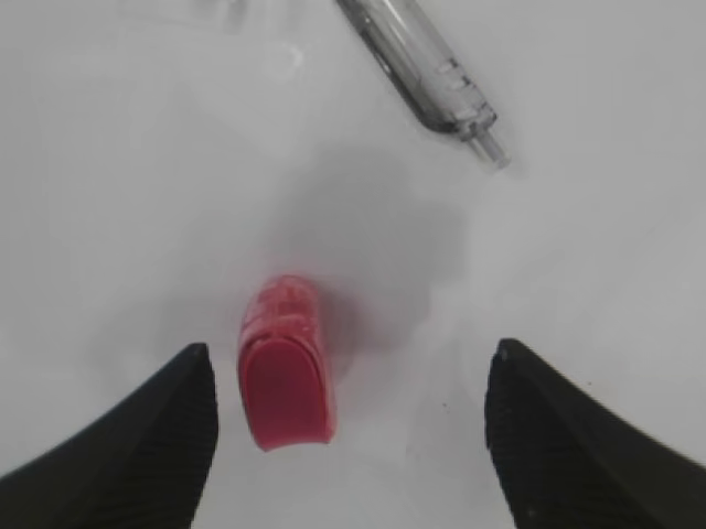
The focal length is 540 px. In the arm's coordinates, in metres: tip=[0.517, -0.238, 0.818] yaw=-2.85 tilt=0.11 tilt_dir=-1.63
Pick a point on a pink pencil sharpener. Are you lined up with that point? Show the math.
Pink pencil sharpener: pixel (287, 364)
Where the gripper would land: (343, 300)
Error right in the picture ≈ -0.013 m
Error up in the picture ≈ 0.001 m
Picture right, in the arm's axes = (cos(yaw), sin(yaw)) = (cos(-2.85), sin(-2.85)) = (-0.958, -0.287)
Picture up, in the arm's axes = (-sin(yaw), cos(yaw)) = (0.287, -0.958)
Move = error right · picture right + error up · picture up = -0.013 · (-0.958, -0.287) + 0.001 · (0.287, -0.958) = (0.013, 0.003) m
New position = tip + move = (0.517, -0.238) + (0.013, 0.003) = (0.530, -0.235) m
Length of the move = √(0.013² + 0.003²) = 0.013 m
Lined up (within 0.02 m)? 0.013 < 0.02, so yes
